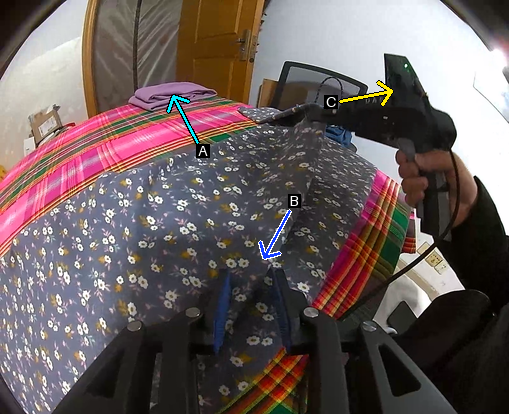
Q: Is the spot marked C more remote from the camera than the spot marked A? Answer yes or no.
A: no
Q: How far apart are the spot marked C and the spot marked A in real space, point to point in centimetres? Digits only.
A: 51.1
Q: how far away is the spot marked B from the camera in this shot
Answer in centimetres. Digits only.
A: 13.7
